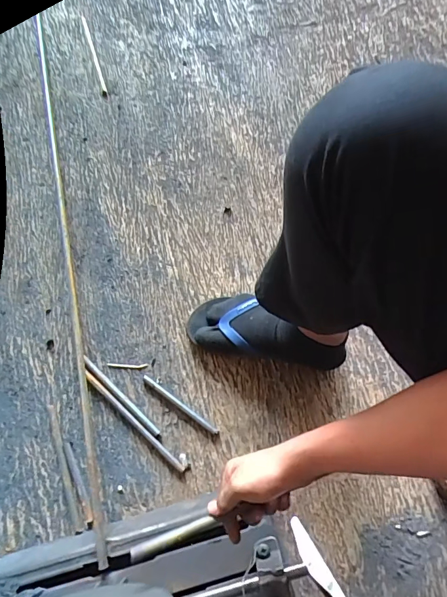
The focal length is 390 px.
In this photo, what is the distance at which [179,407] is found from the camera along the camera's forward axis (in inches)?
25.53

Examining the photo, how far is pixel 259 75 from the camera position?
84.2 cm

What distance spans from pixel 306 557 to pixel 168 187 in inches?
25.56

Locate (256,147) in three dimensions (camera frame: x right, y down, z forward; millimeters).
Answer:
(66, -302, 780)

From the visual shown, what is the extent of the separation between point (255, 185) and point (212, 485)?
540 millimetres

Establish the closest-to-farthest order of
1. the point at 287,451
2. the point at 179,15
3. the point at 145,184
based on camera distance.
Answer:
the point at 287,451, the point at 145,184, the point at 179,15

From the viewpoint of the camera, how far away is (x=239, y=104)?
32.41 inches

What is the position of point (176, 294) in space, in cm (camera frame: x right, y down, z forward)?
(-8.5, -0.8, 71.0)

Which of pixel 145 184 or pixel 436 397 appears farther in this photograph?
pixel 145 184

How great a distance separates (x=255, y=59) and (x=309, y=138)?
72.5cm

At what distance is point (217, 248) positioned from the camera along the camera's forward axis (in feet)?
2.39

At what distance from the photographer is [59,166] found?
2.600 ft

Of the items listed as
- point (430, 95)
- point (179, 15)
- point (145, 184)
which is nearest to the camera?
point (430, 95)

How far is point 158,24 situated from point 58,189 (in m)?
0.49

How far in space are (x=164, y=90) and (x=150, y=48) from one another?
0.14 meters

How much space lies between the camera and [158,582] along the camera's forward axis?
51.8cm

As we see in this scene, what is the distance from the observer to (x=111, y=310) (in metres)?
0.71

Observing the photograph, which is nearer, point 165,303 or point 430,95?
point 430,95

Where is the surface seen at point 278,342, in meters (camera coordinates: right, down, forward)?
(0.082, 0.066, 0.587)

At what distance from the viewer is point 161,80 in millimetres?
858

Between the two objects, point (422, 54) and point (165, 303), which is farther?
point (422, 54)

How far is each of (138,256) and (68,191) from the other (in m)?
0.21

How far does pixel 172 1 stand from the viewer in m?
0.94
